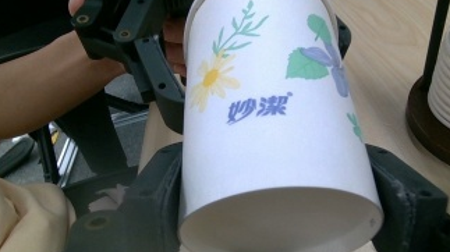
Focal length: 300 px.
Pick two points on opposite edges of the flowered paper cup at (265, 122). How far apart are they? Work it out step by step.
Actual size ~ 4.6 cm
Endpoints: (184, 122), (357, 122)
Size in the image = 357 - 184 = 173 px
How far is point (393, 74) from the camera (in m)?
0.25
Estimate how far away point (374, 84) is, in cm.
24.6
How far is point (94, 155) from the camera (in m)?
0.48
